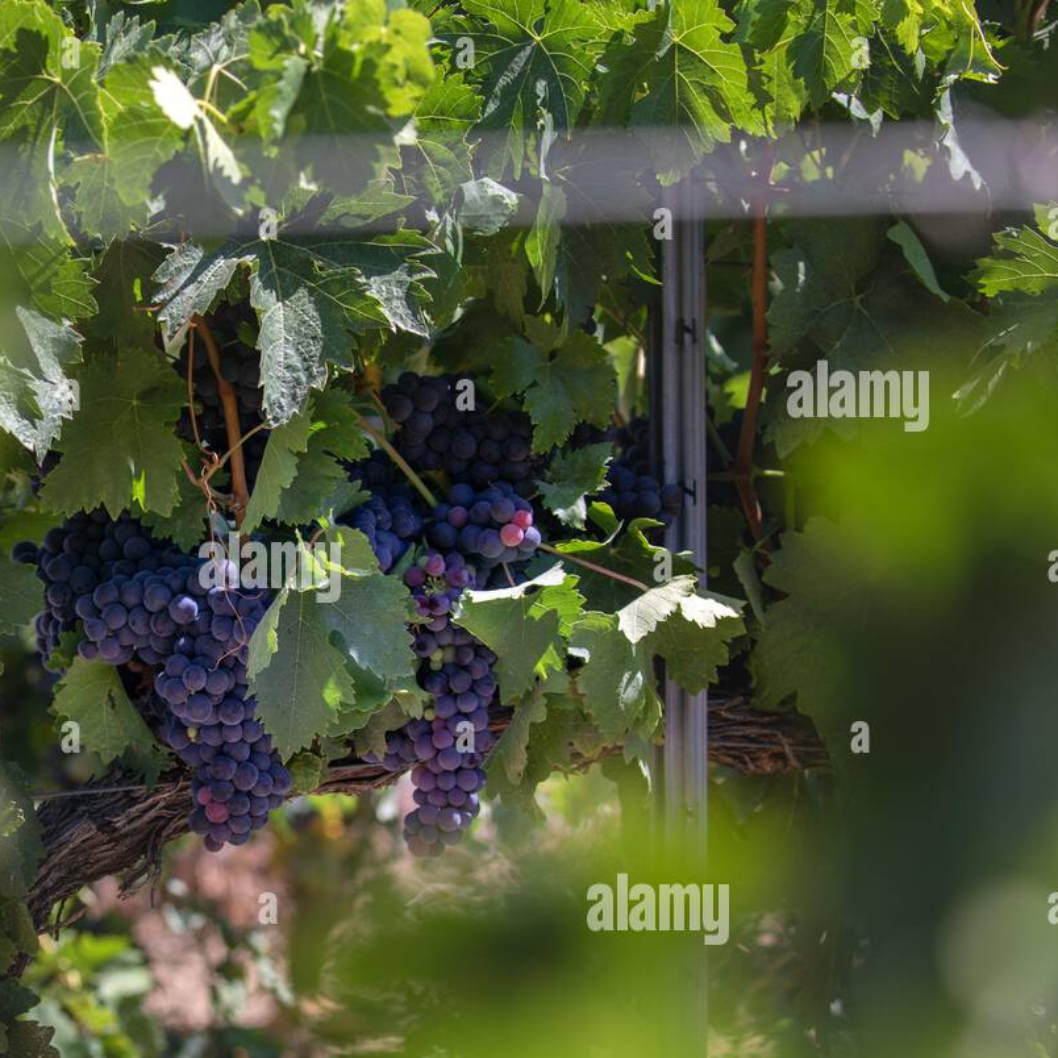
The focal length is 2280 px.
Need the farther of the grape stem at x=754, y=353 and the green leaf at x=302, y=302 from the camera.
The grape stem
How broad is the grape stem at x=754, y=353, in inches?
0.4 inches
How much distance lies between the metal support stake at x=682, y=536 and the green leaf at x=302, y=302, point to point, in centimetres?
32.7 centimetres
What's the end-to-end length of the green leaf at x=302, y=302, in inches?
5.7 inches
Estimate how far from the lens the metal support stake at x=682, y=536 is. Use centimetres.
144.3 centimetres
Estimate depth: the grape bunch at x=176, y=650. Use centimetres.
134.4 centimetres
